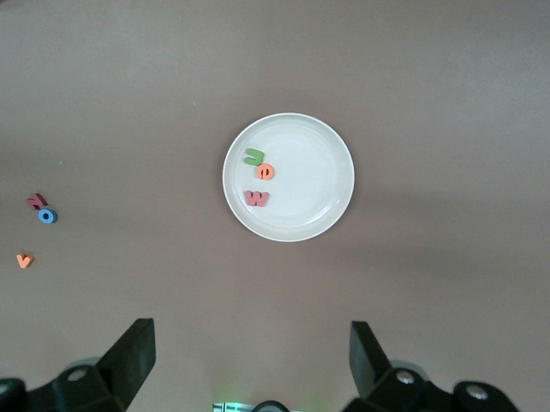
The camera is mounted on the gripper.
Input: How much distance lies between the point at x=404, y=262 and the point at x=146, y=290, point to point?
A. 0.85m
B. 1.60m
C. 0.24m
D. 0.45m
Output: D.
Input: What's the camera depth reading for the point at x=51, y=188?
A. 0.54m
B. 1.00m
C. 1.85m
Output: A.
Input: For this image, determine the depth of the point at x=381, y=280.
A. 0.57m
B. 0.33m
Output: A.
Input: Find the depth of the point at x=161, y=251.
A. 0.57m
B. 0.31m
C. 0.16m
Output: A.
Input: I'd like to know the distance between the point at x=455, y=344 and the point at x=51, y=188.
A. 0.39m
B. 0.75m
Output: B.
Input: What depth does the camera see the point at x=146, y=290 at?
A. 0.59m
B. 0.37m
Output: A.
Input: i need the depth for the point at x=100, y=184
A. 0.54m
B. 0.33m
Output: A.
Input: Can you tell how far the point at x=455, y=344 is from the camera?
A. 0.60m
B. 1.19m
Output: A.
